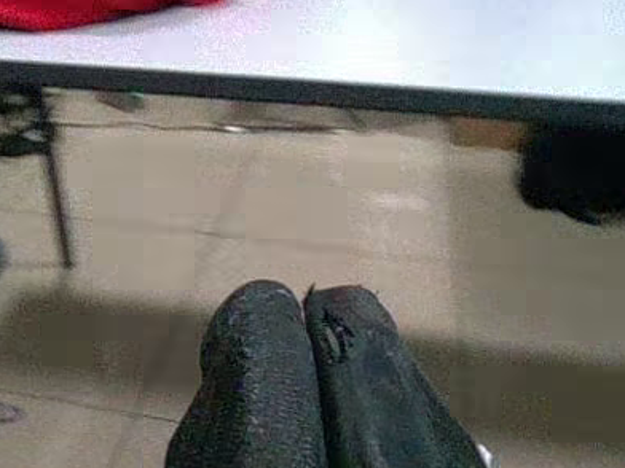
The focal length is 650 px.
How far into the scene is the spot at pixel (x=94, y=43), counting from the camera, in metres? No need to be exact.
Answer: Close to 0.48 metres.
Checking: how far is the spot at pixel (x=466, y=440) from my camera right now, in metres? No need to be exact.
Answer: Somewhere near 0.07 metres.
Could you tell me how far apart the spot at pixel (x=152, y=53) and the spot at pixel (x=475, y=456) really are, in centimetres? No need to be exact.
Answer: 45 centimetres
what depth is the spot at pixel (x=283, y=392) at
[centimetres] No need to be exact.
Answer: The spot at pixel (x=283, y=392) sits about 7 centimetres away.
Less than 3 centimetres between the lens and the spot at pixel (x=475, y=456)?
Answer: no
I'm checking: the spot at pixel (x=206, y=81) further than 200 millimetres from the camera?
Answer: yes
